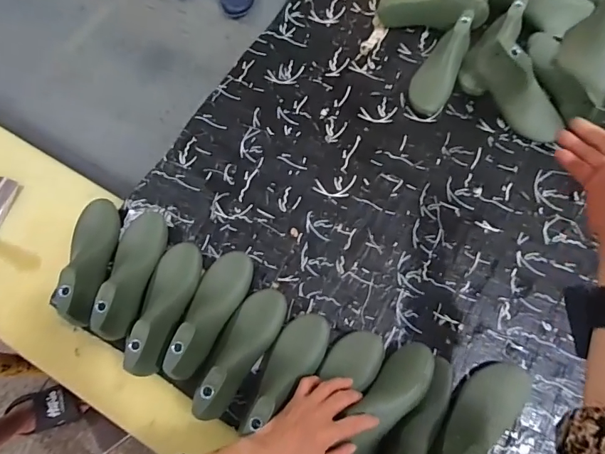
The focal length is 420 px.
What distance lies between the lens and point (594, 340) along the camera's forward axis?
0.364 metres

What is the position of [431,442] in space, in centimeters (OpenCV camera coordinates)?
(16.2, 27.1, 52.8)

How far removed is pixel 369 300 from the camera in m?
0.620

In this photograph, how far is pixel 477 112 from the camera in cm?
72.9

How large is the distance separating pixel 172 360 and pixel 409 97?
554mm

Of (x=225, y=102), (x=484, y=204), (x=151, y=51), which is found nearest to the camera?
(x=484, y=204)

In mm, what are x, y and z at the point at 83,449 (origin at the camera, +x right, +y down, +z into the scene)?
(-663, 673, 1272)

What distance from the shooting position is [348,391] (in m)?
0.509

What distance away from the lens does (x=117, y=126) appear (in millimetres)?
805

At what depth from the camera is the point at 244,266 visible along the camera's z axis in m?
0.626

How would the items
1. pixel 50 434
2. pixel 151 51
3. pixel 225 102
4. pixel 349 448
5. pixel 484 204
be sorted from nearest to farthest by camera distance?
pixel 349 448, pixel 484 204, pixel 225 102, pixel 151 51, pixel 50 434

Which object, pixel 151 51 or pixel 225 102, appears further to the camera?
pixel 151 51

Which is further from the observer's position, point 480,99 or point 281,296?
point 480,99

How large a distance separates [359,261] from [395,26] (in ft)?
1.534

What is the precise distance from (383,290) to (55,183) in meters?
0.563

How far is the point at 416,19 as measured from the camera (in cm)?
78.0

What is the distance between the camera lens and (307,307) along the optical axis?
2.031 ft

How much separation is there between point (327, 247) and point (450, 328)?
0.702ft

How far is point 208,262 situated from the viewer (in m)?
0.645

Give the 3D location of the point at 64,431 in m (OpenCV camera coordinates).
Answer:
(-0.733, 0.630, 1.294)

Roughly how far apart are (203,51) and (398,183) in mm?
501

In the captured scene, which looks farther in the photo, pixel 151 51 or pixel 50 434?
pixel 50 434

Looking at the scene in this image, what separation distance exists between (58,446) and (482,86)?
1.499 m
